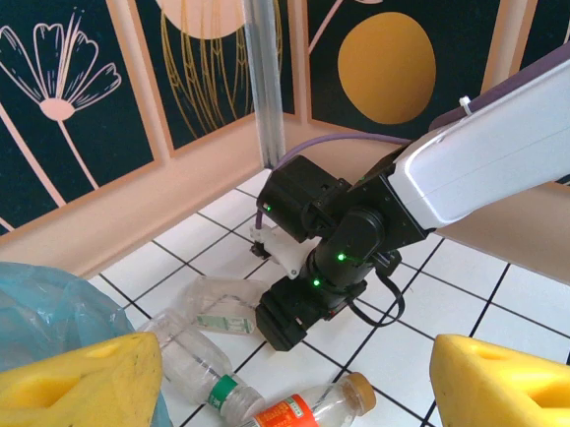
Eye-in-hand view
I'd like the distance from the camera to the surface at column 397, row 52. A rough figure will do.
About 60 centimetres.

Figure out whether the surface at column 138, row 158 or the surface at column 82, row 7 is nearer the camera.
The surface at column 82, row 7.

Find out if the surface at column 224, row 129 is farther than 41 centimetres from the camera
Yes or no?
Yes.

What's the length of the vector from the surface at column 241, row 53 to the surface at column 138, row 158? A rough figure will do.
About 28 centimetres.

Let me check the distance from the surface at column 224, row 129 to the surface at column 397, row 52. A rough figure will do.
About 35 centimetres.

Depth to the surface at column 349, row 341, please. A rough figure will do.
About 49 centimetres.

